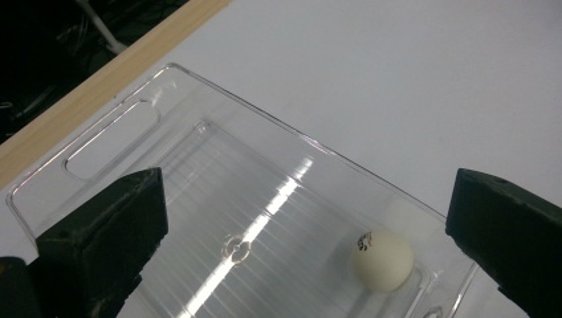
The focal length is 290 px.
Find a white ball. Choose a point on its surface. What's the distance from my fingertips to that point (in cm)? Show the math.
Where the fingertips would meet: at (305, 178), depth ≈ 11.4 cm
White ball: at (383, 255), depth ≈ 17.9 cm
Forward = object depth − fingertip depth = 17.9 − 11.4 = 6.5 cm
Right of the fingertips ≈ 5.5 cm
Down from the fingertips ≈ 5.3 cm
Total distance = √(forward² + right² + down²) = √(6.5² + 5.5² + 5.3²) = 10.0 cm
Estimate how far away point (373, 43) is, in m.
0.33
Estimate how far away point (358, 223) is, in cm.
23.3
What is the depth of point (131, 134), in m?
0.32
